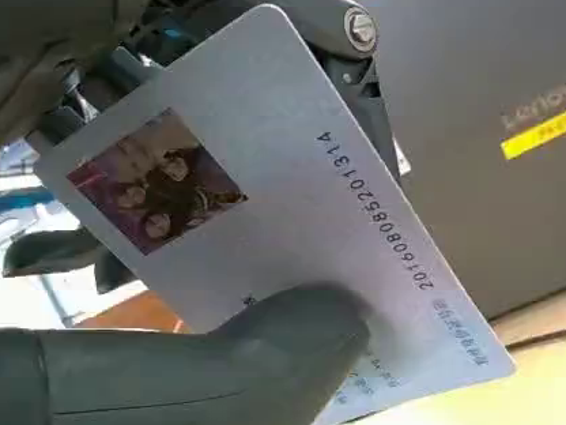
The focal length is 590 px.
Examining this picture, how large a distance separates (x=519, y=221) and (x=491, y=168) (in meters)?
0.040

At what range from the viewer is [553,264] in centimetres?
37.3

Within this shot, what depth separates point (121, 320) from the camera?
0.334 metres

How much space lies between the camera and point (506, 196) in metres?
0.368

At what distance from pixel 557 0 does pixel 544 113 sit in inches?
2.56

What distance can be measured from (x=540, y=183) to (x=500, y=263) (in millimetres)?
59

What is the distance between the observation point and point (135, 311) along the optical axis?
33.1 cm

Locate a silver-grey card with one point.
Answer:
(291, 194)

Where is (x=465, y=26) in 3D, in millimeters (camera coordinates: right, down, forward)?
(111, -112, 350)

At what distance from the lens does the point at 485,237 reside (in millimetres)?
378

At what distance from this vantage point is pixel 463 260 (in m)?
0.385

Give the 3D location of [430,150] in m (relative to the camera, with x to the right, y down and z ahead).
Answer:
(0.095, -0.040, 0.371)

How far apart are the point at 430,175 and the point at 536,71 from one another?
8.9cm

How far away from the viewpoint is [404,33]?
359mm

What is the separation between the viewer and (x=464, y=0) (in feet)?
1.139
